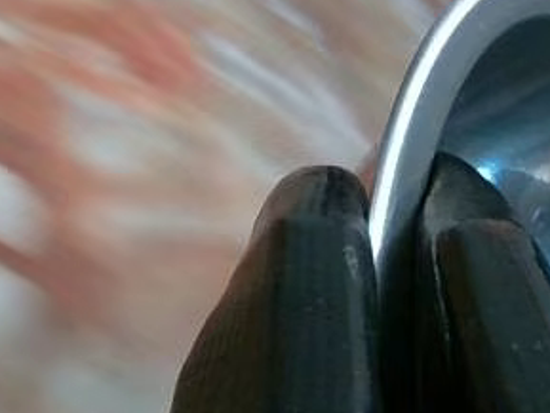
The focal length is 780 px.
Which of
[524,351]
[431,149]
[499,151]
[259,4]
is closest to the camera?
[524,351]

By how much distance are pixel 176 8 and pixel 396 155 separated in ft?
0.818

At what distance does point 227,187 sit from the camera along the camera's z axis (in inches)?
10.42

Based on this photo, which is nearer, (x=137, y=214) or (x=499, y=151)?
(x=499, y=151)

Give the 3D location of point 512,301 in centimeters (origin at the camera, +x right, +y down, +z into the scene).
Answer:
(2.0, 0.8, 6.6)

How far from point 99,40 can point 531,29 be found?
18.8 cm

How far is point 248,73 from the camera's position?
0.317 m

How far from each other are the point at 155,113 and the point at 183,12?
0.071 m

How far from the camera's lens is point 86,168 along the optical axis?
9.19 inches

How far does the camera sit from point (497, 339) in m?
0.063

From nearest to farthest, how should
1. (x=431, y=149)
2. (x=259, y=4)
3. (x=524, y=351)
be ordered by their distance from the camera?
(x=524, y=351) → (x=431, y=149) → (x=259, y=4)

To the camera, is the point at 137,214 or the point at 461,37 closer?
the point at 461,37

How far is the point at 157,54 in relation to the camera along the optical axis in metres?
0.290

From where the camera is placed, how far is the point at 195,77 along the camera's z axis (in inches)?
11.59

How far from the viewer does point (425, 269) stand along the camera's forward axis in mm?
77

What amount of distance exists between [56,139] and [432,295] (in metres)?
0.182

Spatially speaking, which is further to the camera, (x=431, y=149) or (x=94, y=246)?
(x=94, y=246)

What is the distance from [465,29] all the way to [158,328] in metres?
0.138

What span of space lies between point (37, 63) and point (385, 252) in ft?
0.640

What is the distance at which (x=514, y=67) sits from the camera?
0.131 m

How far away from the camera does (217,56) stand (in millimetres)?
312

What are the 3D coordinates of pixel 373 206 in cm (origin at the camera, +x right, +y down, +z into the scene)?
(1.1, 0.0, 8.5)

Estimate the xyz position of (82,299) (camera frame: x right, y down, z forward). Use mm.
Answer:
(-49, 24, 204)
